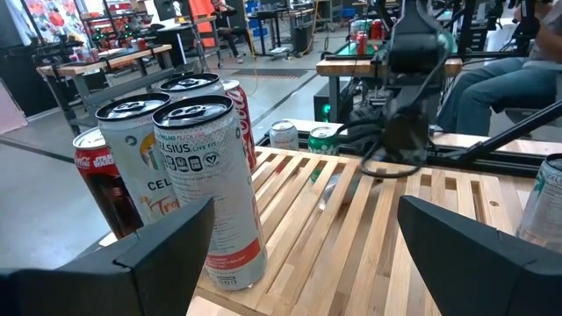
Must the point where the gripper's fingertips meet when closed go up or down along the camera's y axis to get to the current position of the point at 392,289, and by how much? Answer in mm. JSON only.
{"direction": "down", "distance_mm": 87}

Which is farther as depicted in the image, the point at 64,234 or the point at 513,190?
the point at 64,234

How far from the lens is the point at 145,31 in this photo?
3615 mm

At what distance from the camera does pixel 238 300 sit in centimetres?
23.8

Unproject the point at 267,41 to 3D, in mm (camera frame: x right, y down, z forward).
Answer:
(-313, -2394, 5730)

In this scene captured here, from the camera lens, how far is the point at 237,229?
209 mm

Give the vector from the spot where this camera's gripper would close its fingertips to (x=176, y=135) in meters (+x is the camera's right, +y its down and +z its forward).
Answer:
(-0.073, -0.034, 0.060)

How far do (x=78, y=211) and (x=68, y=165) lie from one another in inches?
37.65

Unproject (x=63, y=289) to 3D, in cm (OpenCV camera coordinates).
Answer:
(-3.3, 1.9, 4.2)

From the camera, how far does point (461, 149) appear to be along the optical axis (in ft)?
2.17

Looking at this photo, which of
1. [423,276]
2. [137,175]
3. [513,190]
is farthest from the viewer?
[513,190]

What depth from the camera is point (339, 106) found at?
200.3 cm

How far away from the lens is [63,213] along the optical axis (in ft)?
6.85

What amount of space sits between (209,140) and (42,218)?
2577 millimetres

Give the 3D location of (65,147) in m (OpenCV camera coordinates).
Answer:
(-2.418, -0.147, 3.131)

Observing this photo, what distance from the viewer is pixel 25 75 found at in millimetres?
3308

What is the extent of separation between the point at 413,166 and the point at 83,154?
395 mm

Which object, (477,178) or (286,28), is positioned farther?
(286,28)

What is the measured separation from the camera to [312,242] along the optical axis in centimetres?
28.5

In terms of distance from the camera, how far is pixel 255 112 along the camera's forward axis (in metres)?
3.33

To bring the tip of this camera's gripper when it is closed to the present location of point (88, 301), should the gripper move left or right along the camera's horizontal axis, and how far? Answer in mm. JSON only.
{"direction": "left", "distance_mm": 42}

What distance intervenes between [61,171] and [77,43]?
151.7 centimetres

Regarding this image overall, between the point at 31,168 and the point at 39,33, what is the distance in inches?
60.75

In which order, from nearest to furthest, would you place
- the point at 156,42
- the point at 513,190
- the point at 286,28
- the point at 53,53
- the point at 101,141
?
1. the point at 101,141
2. the point at 513,190
3. the point at 53,53
4. the point at 156,42
5. the point at 286,28

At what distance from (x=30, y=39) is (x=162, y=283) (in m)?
4.51

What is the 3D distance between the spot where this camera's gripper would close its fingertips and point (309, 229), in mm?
207

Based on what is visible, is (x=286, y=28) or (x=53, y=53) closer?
(x=53, y=53)
